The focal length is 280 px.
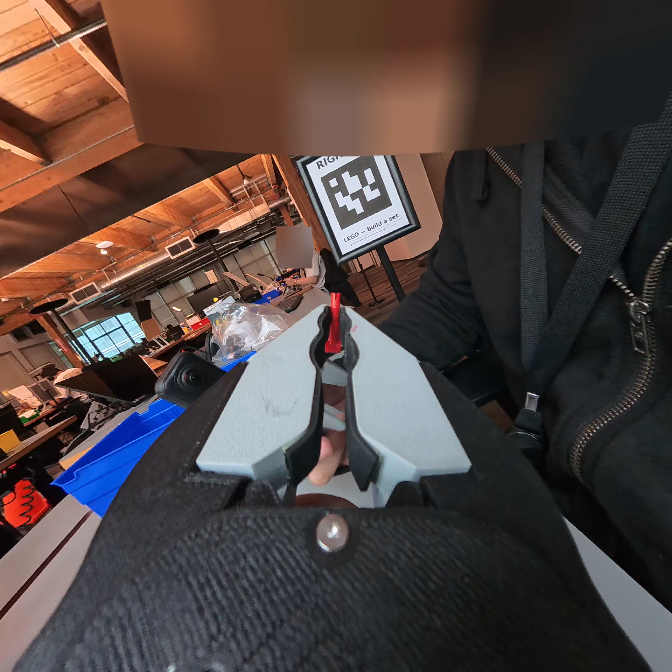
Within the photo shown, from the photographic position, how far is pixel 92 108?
3166 millimetres

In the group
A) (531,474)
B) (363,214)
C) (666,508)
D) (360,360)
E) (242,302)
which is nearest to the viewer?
(531,474)

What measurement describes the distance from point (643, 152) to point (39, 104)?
475.1 cm

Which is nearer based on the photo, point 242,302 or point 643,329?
point 643,329

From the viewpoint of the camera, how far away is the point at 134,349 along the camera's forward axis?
4.175 m

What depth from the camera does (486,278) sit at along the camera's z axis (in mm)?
254

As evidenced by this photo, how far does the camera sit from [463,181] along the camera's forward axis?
0.267 meters

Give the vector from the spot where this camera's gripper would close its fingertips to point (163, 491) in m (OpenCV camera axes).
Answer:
(-0.036, 0.048, -0.093)

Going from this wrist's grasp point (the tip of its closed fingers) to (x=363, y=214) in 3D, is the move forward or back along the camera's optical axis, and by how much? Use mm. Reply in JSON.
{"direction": "forward", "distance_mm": 624}

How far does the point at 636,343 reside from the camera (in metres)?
0.146

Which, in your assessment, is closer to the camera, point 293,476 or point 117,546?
point 117,546

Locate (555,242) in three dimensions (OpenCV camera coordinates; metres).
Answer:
(0.140, -0.059, 0.179)

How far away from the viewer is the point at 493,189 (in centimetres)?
23.1

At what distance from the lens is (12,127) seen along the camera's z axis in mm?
2962

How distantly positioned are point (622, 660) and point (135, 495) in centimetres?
8.6

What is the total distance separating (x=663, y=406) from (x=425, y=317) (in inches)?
10.01

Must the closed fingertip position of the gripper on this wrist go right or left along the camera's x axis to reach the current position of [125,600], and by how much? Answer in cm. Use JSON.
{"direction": "left", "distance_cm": 3.1}

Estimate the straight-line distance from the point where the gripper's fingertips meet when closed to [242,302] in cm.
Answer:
73.6

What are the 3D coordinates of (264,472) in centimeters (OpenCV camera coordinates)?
(-1.6, 3.1, 6.4)

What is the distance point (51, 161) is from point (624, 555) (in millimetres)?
5099

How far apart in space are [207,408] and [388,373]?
0.055m

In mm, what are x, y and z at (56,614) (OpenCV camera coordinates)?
(-44, 44, 44)

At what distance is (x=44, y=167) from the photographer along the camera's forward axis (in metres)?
3.245

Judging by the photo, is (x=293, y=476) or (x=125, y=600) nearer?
(x=125, y=600)

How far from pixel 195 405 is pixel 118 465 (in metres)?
0.437

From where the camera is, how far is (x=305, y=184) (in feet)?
2.573

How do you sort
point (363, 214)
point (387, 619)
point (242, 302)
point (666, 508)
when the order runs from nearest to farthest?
point (387, 619) → point (666, 508) → point (363, 214) → point (242, 302)
